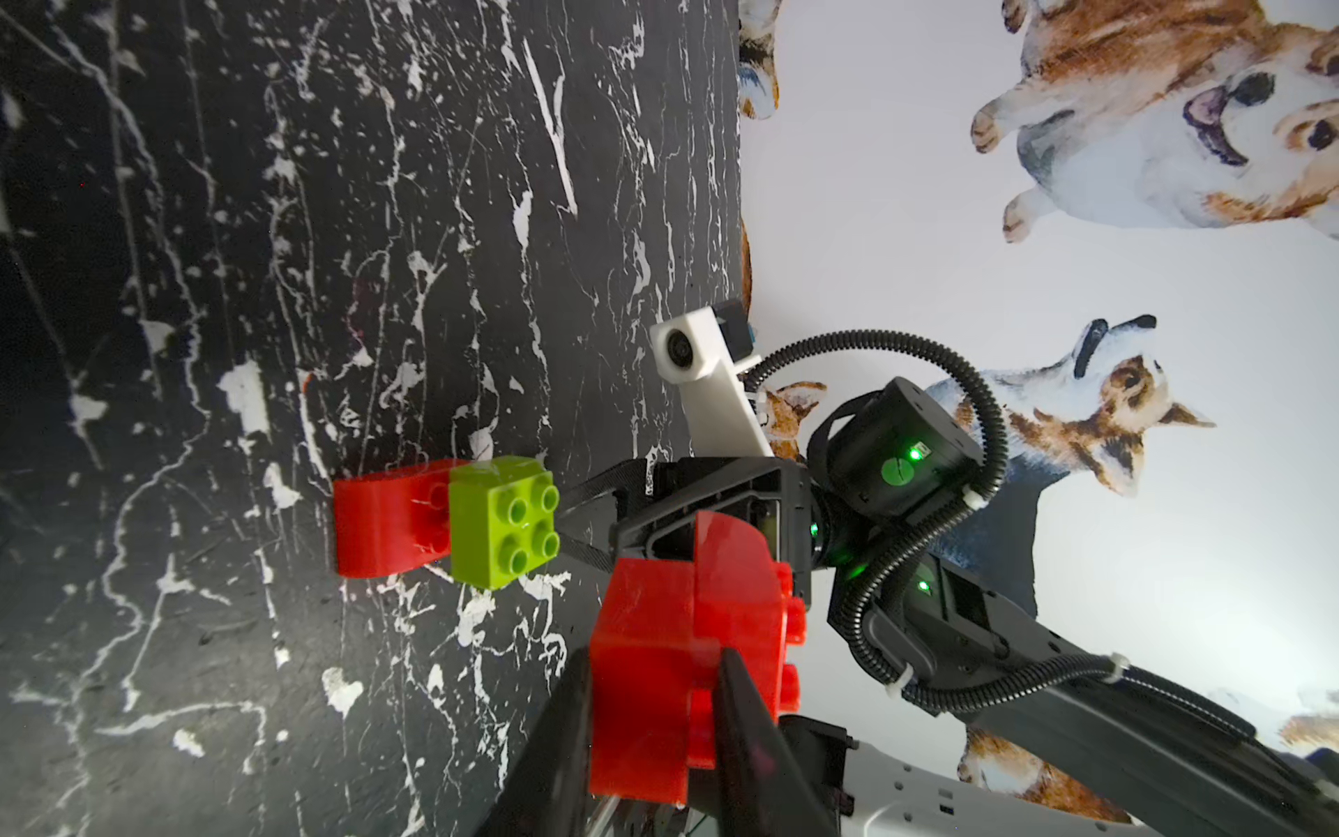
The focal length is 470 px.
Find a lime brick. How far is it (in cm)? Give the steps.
Pixel: (504, 492)
Edge pixels: (450, 524), (554, 521)
Span in the image = sqrt((554 - 450)^2 + (524 - 521)^2) = 104 px
Real span ≈ 3.6 cm
Depth = focal length * real span / span in the image = 470 * 3.6 / 104 = 16.3 cm
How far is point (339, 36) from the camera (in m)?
0.153
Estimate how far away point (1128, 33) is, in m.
0.435
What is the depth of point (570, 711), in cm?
7.1
